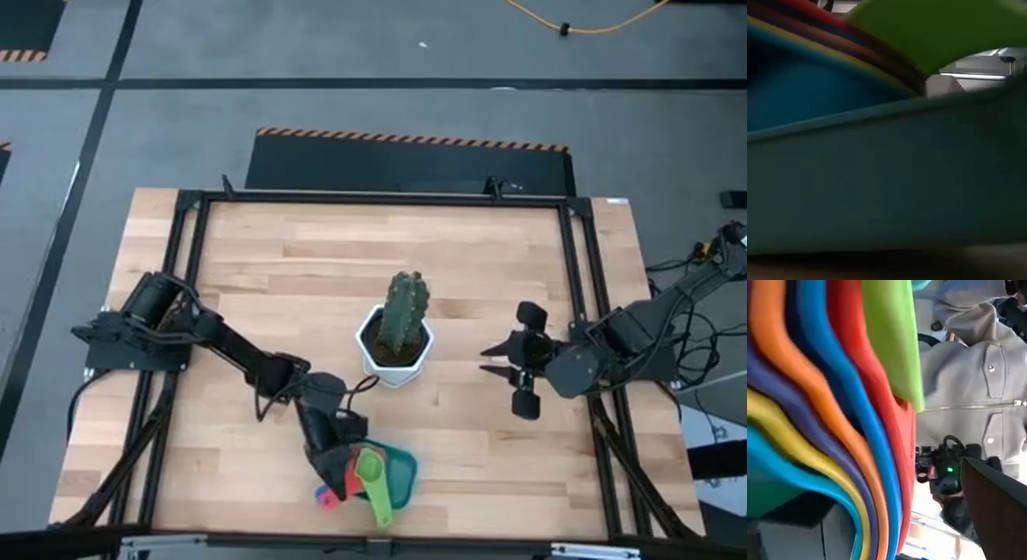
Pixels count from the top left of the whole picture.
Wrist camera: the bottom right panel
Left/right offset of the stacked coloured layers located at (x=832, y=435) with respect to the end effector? Left by 1.1 inches.
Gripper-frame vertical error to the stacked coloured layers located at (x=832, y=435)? Up by 1.0 inches.
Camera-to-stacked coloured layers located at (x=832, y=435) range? 2.9 inches.
